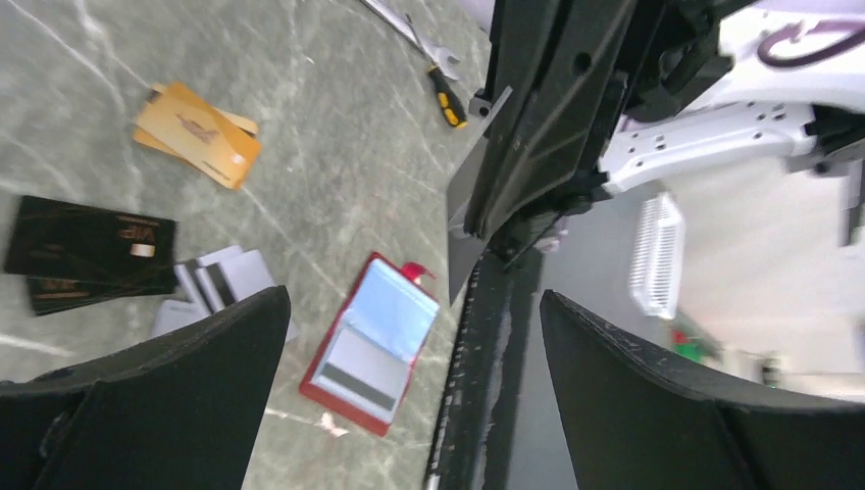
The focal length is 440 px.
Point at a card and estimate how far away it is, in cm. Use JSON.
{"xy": [77, 242], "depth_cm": 30.4}
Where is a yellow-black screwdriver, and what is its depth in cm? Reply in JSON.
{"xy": [449, 101], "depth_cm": 57.7}
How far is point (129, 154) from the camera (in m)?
0.342
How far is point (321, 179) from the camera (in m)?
0.448
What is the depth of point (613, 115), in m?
0.210
